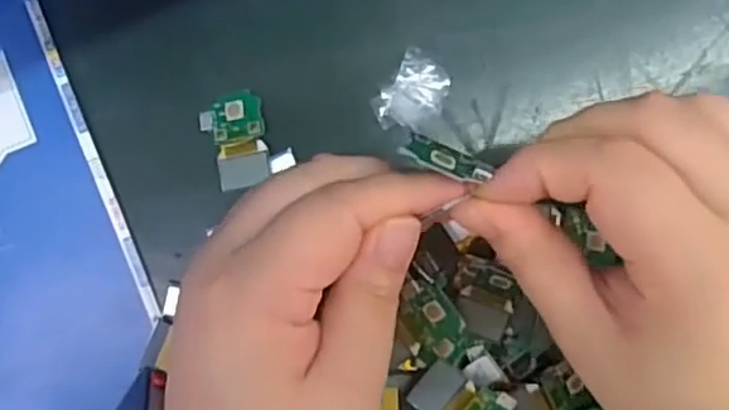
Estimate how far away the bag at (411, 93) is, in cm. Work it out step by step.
Edges: (433, 59), (385, 129)
Real size ≈ 3.4 cm
Size in pixels = sqrt((433 - 385)^2 + (129 - 59)^2) = 85 px
Focal length ≈ 750 px
Distance = focal length * real size / size in pixels = 750 * 3.4 / 85 = 30.0 cm
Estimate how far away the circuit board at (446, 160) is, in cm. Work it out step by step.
Edges: (405, 143), (490, 178)
Real size ≈ 2.6 cm
Size in pixels = sqrt((490 - 405)^2 + (178 - 143)^2) = 92 px
Distance = focal length * real size / size in pixels = 750 * 2.6 / 92 = 21.2 cm
